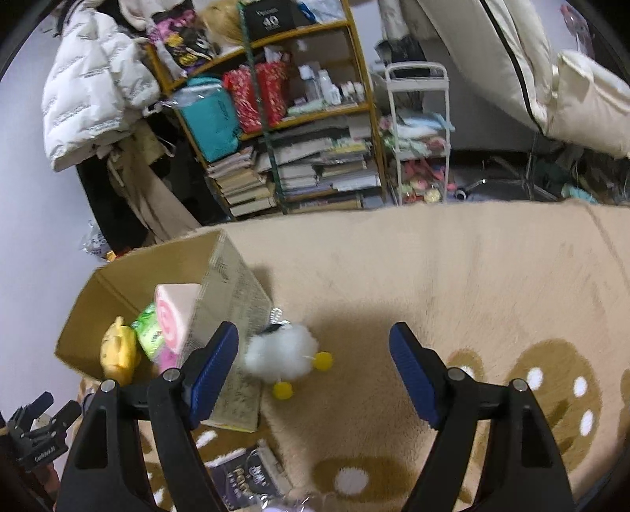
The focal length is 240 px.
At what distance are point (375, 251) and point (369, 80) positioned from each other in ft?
2.28

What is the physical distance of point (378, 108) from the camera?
0.72 meters

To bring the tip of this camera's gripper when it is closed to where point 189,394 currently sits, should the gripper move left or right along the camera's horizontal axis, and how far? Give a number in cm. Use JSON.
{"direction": "left", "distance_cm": 4.2}

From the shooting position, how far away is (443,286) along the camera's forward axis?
0.23 m

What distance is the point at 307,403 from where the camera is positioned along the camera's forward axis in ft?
0.61

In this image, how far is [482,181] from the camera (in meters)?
0.80

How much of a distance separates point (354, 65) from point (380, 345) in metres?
1.03

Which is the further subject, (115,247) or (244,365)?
(115,247)

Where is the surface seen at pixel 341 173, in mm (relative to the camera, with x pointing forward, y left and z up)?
(940, -115, 356)

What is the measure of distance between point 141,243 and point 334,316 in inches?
38.22

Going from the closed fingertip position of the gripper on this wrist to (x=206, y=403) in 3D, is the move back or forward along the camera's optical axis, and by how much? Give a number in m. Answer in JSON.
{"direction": "back", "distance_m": 0.061}

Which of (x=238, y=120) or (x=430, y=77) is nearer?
(x=430, y=77)

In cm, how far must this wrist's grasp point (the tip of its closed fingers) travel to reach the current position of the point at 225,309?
7.9

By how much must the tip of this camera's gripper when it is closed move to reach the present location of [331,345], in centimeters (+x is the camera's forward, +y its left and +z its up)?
(8.8, -1.6, -4.2)

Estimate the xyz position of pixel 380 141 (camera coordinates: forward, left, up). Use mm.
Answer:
(802, -251, 447)

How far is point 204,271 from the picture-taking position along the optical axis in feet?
0.74

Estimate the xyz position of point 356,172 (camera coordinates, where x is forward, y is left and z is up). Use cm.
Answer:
(93.1, -17.6, 36.0)

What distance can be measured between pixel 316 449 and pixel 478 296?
0.688 ft

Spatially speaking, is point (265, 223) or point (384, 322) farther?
point (265, 223)

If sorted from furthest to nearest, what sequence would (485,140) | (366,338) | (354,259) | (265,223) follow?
(485,140) > (265,223) > (354,259) > (366,338)

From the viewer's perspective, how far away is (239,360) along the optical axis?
0.583ft

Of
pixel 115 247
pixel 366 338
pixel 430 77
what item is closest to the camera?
pixel 366 338

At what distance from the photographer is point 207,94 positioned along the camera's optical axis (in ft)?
2.00

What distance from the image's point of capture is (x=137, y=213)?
31.70 inches

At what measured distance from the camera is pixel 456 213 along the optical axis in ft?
0.96

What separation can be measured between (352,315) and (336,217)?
16.0 centimetres

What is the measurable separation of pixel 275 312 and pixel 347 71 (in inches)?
39.35
